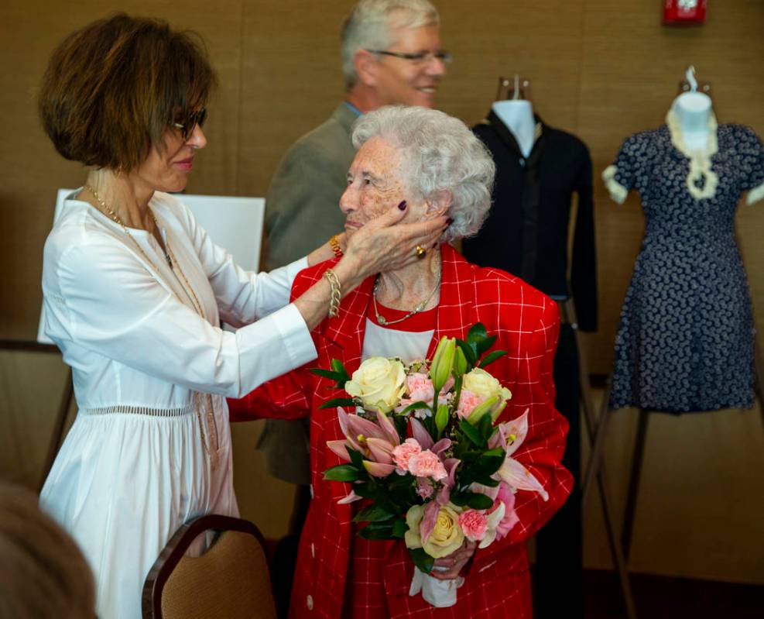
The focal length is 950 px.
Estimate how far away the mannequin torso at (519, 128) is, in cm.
339.3
